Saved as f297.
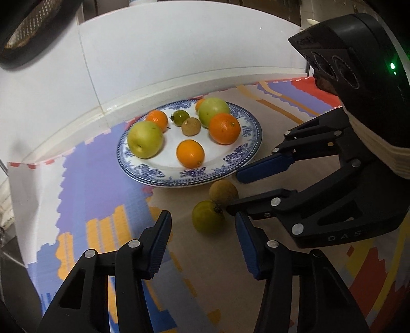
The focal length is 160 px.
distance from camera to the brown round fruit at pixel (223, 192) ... 5 inches.
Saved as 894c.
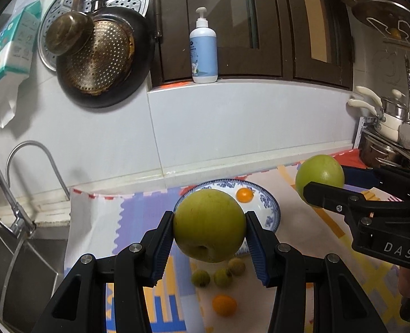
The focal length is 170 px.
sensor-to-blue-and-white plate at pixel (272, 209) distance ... 13 inches.
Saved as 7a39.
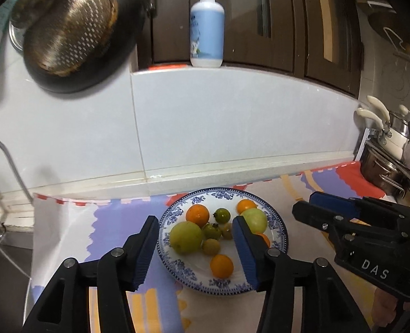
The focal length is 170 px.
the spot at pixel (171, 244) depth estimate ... 9 inches.
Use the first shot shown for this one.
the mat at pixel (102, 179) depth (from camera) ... 7 inches.
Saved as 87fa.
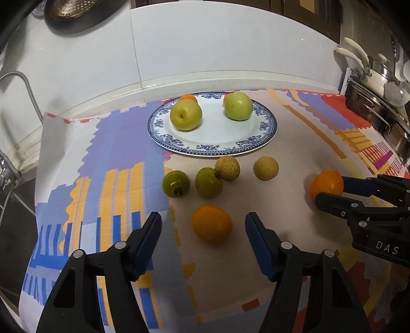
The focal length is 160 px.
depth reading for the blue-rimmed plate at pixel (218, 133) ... 9 inches.
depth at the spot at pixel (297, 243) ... 5 inches.
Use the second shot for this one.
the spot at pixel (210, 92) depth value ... 14 inches.
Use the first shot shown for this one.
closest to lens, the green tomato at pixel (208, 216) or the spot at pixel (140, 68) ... The green tomato at pixel (208, 216).
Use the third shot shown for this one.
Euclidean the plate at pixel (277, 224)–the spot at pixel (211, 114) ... 9 inches.
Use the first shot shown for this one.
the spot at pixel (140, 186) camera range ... 7 inches.
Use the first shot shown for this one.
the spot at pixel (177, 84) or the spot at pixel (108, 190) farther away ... The spot at pixel (177, 84).
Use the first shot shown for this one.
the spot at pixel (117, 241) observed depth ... 5 inches.
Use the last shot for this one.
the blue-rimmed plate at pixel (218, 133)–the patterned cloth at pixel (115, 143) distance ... 7 inches.
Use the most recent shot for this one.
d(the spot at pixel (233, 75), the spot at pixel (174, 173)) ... 12 inches.
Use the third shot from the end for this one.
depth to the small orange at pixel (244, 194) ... 14 inches.
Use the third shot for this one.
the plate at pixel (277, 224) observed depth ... 11 inches.
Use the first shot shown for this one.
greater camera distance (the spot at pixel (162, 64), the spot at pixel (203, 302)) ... The spot at pixel (162, 64).
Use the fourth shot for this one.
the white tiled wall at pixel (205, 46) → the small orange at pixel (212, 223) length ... 14 inches.
